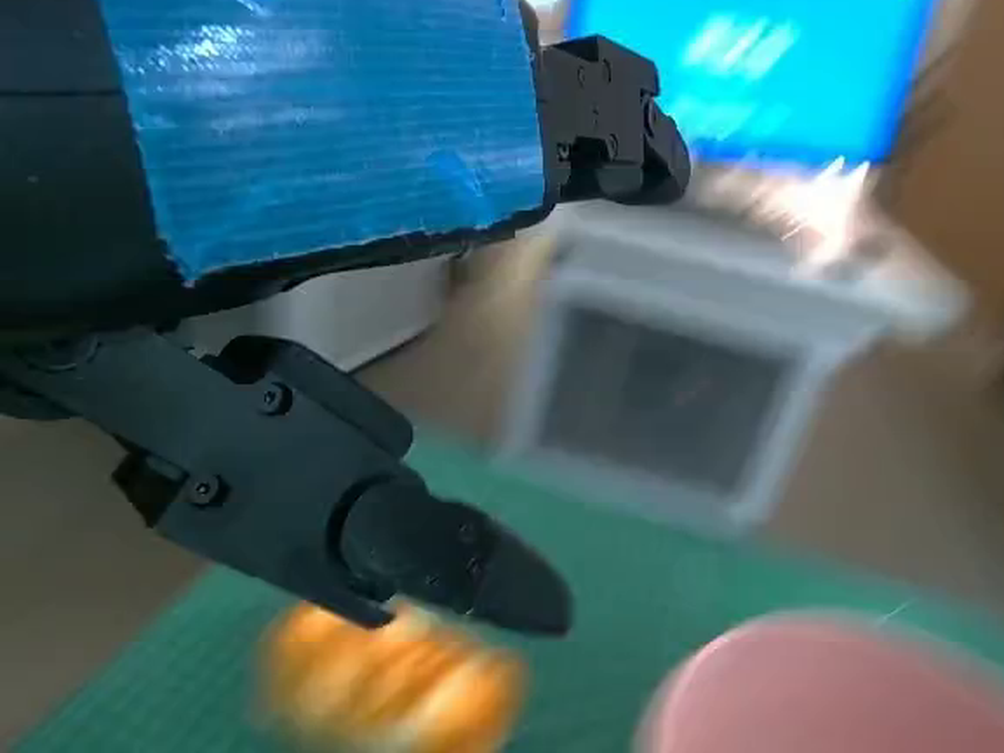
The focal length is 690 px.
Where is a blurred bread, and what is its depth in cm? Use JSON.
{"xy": [394, 677], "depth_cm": 28.8}
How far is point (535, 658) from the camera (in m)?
0.35
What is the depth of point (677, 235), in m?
1.09
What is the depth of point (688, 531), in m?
0.48
